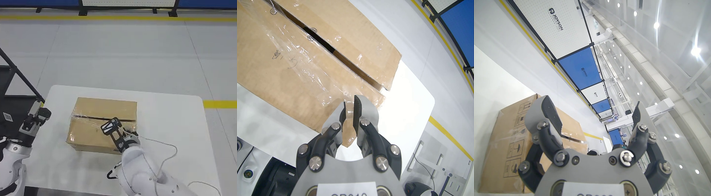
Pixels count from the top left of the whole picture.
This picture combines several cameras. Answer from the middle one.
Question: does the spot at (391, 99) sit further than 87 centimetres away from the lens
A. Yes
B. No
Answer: B

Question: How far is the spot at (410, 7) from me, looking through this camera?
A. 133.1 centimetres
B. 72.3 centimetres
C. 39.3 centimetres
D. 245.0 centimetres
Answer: A

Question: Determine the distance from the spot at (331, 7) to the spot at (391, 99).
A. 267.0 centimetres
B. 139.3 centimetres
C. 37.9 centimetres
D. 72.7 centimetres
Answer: C

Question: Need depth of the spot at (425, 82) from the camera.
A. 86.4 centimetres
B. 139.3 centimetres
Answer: B

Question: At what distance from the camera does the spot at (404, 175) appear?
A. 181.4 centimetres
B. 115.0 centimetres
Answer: B

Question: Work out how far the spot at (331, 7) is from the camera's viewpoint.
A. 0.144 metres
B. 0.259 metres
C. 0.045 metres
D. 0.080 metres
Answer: A

